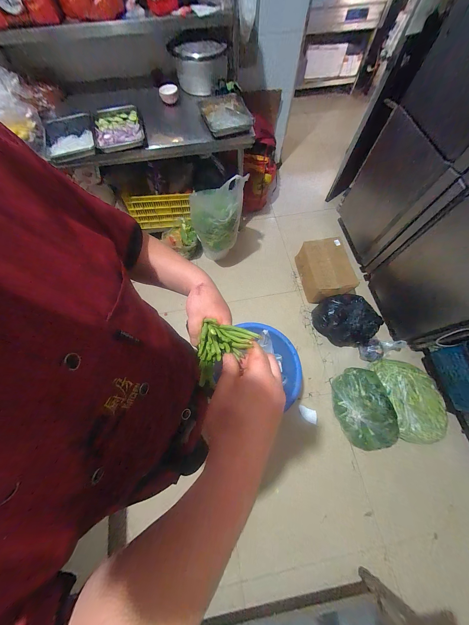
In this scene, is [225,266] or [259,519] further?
[225,266]

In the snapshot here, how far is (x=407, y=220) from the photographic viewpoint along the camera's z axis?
4.220 feet

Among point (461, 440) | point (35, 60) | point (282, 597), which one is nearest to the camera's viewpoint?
point (282, 597)

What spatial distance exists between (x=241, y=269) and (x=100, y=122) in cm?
122.8

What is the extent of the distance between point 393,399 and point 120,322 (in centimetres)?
154.6

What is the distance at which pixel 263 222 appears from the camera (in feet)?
6.226

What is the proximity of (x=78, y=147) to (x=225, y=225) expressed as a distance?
0.853m

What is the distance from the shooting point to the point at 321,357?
4.909ft

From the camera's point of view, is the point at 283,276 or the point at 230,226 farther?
the point at 283,276

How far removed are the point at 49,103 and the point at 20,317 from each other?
1707 millimetres

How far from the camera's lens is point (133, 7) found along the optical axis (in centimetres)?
95.5

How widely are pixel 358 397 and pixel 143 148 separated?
73.16 inches

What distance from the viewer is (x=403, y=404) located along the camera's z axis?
1.216 metres

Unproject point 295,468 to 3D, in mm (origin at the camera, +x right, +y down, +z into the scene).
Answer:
(392, 1004, 1336)

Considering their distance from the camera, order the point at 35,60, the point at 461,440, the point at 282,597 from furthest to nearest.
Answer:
the point at 461,440 > the point at 35,60 > the point at 282,597

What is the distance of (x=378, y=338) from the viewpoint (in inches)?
56.41

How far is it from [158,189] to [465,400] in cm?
225.4

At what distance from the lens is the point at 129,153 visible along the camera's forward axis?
3.624ft

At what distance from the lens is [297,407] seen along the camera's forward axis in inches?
54.66

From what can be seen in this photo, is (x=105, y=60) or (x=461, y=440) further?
(x=461, y=440)

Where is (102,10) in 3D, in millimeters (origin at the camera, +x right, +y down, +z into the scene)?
(-617, -1407, 964)

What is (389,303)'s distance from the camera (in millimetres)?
1619

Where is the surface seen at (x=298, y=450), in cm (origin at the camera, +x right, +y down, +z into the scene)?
(42.1, 89.9, 135.1)
